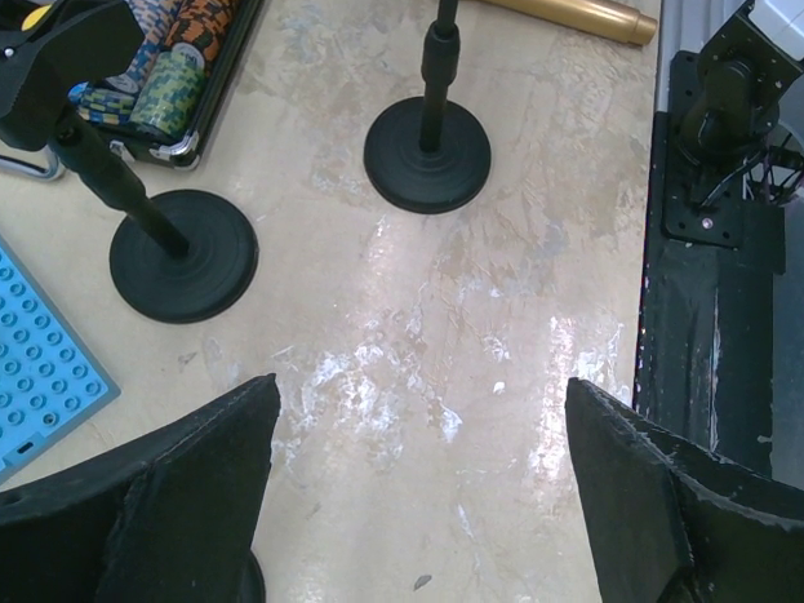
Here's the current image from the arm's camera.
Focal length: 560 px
Q: Would tapping the blue baseplate at (41, 386) from the left move it closer to the middle of the image?
[a] yes [b] no
A: [a]
Q: Seen from the wrist camera, if a straight sideways move brings the gripper against the blue baseplate at (41, 386), which side of the blue baseplate at (41, 386), right or left, gets touched?
[a] left [b] right
A: [b]
